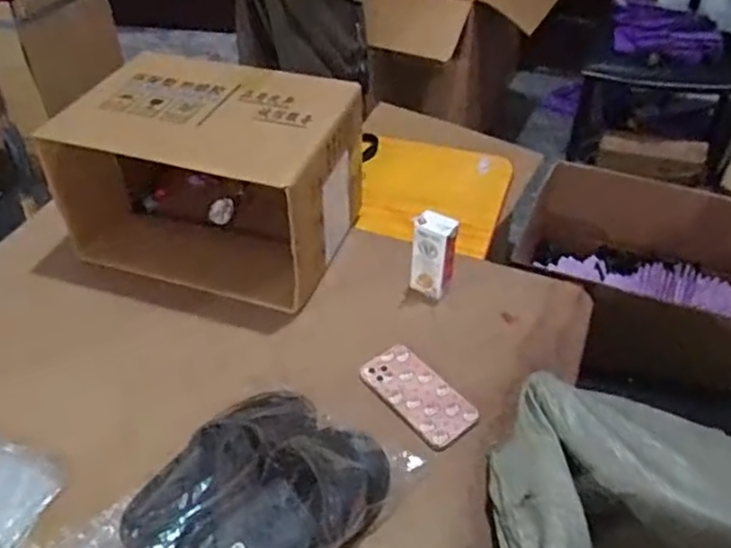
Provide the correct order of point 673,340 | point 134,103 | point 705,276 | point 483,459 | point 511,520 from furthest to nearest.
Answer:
1. point 705,276
2. point 673,340
3. point 134,103
4. point 483,459
5. point 511,520

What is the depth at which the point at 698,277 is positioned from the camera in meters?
1.341

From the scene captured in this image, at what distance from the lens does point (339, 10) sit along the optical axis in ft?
5.400

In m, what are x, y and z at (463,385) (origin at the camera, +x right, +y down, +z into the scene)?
(0.136, 0.156, 0.906)

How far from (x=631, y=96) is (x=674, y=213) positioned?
2.599ft

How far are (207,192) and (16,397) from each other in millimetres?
436

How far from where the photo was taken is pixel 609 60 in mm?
1918

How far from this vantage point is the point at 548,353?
86.7 cm

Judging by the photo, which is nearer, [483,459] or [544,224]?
[483,459]

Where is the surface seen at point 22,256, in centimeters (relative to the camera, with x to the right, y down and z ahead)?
(-53.9, -2.7, 102.1)

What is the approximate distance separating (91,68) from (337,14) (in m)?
0.772

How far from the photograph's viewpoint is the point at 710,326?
3.301 ft

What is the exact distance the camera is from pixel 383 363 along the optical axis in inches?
34.68

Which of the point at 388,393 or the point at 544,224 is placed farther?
the point at 544,224

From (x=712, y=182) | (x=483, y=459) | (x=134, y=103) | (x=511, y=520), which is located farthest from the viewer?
(x=712, y=182)

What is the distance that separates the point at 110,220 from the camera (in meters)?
1.022

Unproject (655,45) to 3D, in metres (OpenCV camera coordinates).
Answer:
(0.781, -0.615, 1.747)

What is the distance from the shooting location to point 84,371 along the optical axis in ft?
3.336

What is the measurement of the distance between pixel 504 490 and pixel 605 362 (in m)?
0.515

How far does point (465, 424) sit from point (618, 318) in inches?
17.25

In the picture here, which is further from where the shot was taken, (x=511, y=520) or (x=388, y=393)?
(x=388, y=393)

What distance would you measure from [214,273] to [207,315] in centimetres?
8.4

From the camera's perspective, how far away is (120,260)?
3.386 feet
